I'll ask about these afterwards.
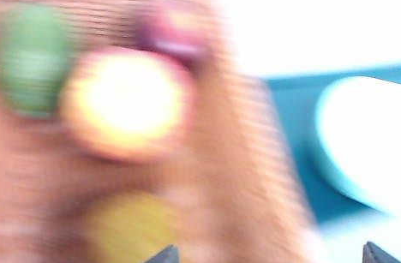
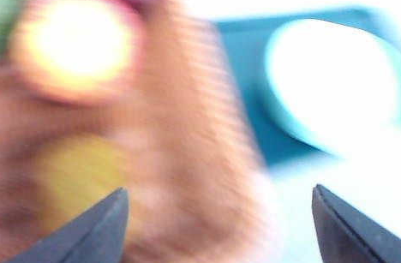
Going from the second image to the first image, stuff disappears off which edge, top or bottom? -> bottom
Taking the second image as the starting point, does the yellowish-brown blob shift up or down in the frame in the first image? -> down
